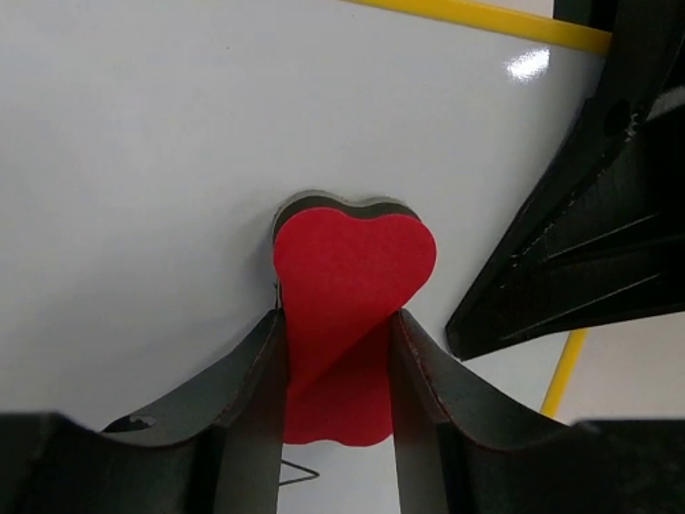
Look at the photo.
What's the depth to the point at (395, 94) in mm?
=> roughly 133 mm
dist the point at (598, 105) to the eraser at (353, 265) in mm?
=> roughly 79 mm
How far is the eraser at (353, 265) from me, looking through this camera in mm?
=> roughly 125 mm
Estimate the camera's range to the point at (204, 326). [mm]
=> roughly 150 mm
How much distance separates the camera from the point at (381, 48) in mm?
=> roughly 128 mm
